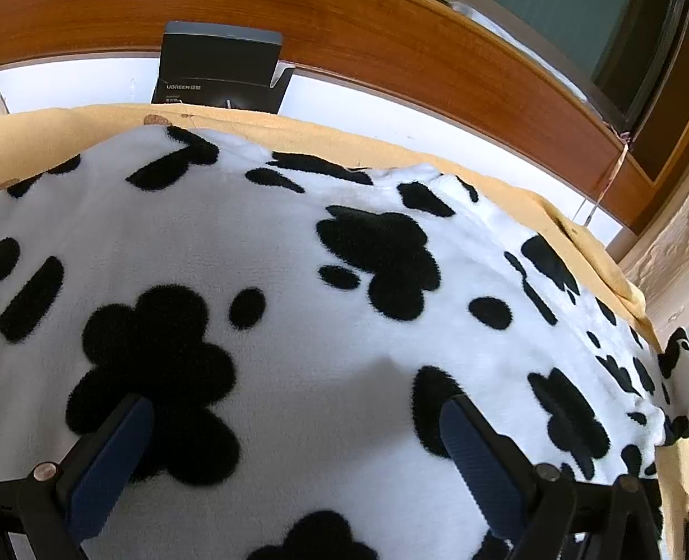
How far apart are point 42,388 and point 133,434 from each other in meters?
0.043

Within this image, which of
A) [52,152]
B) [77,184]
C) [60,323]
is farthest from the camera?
[52,152]

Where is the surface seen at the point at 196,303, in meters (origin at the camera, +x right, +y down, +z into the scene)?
(-0.059, 0.009, 0.129)

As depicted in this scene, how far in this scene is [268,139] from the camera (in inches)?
10.19

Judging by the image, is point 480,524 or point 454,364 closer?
point 480,524

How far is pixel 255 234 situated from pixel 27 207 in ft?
0.425

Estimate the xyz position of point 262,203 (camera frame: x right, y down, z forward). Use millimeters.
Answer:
(-45, -43, 183)

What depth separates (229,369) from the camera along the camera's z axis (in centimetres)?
11.7

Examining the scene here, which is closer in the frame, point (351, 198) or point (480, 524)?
point (480, 524)

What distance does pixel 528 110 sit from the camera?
1.133ft

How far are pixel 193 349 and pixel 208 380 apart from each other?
14 millimetres

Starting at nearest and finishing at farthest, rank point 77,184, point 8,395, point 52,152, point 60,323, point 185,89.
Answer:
point 8,395 → point 60,323 → point 77,184 → point 52,152 → point 185,89

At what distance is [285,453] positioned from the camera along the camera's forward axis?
0.341 ft

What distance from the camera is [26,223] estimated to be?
116 mm

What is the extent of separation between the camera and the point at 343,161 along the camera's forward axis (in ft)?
0.897

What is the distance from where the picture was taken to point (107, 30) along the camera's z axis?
19.5 centimetres

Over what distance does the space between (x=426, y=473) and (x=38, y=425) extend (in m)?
0.142

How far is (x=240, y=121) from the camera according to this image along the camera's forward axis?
0.879 feet

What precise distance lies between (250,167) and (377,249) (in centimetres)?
9.4

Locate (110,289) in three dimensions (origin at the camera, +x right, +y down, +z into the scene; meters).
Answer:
(-0.094, 0.003, 0.117)

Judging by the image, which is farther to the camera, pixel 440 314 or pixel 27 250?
pixel 440 314

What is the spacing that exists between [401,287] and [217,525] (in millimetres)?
138

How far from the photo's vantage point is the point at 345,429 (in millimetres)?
118
